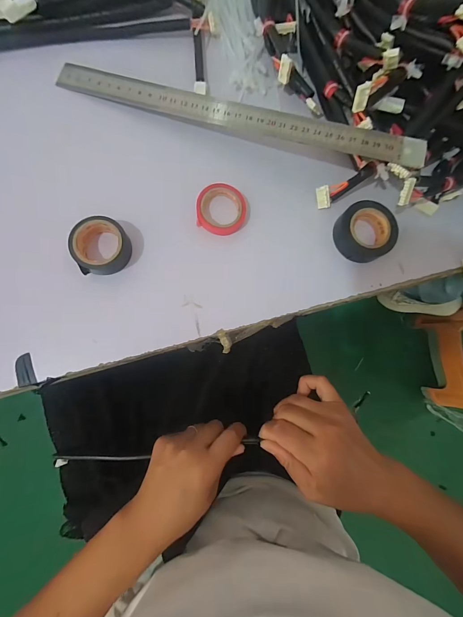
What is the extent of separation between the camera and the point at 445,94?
0.227 m

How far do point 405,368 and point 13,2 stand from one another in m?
1.296

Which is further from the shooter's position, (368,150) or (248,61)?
(248,61)

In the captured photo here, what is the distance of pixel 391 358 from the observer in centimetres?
109.2

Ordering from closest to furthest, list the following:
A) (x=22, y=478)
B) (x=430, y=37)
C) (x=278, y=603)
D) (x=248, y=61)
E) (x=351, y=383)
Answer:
(x=278, y=603), (x=430, y=37), (x=248, y=61), (x=351, y=383), (x=22, y=478)

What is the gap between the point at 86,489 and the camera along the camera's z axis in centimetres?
39.5

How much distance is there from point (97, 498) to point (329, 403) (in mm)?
347

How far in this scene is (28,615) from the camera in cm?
23.8

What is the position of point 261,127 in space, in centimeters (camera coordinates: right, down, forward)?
(2.6, -15.7, 24.2)

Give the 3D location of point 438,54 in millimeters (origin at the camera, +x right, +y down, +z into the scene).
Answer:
(165, -202, 221)

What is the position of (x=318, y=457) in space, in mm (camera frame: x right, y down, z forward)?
(72, 123, 229)

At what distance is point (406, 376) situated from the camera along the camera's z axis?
42.36 inches

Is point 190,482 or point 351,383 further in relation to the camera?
point 351,383

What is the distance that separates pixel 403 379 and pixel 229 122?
116.1 cm

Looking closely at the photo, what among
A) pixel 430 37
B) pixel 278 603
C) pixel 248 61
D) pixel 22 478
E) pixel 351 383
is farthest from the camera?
pixel 22 478

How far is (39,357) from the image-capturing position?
325 mm

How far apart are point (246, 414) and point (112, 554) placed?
21.7cm

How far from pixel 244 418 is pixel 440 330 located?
2.865 feet

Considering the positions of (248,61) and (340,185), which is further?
(248,61)

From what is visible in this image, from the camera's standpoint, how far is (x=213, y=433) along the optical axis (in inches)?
11.00

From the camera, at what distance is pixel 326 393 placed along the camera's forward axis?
280 millimetres

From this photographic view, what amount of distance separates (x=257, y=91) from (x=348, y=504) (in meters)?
0.392

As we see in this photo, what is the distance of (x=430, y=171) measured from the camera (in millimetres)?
278
